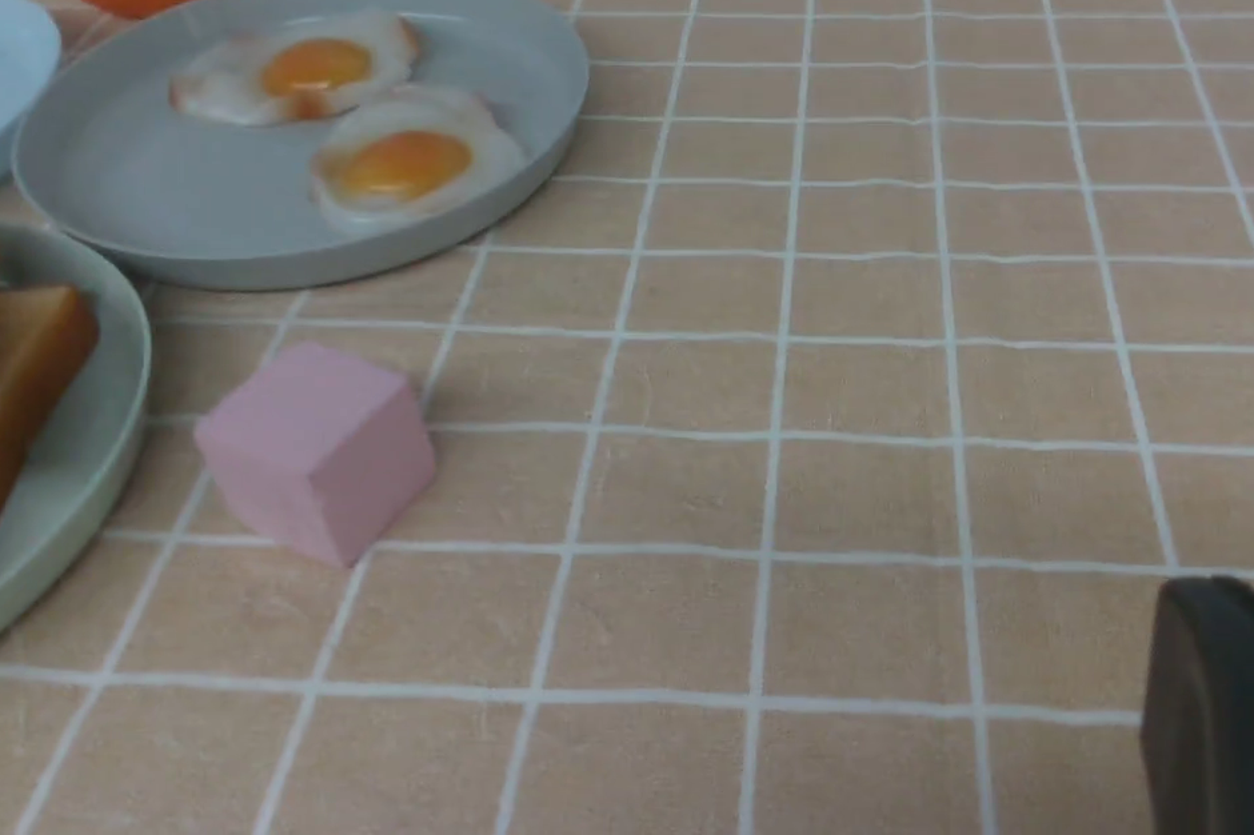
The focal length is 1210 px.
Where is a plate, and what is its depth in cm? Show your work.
Position in the image: (175, 190)
Edge pixels: (27, 195), (588, 66)
Span in pixels = √((588 - 27)² + (195 - 66)²) = 576 px
Real span ≈ 18.1 cm
Depth = focal length × real span / span in pixels = 1210 × 18.1 / 576 = 38.0 cm
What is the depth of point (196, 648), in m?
0.27
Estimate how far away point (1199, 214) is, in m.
0.38
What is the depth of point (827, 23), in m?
0.48
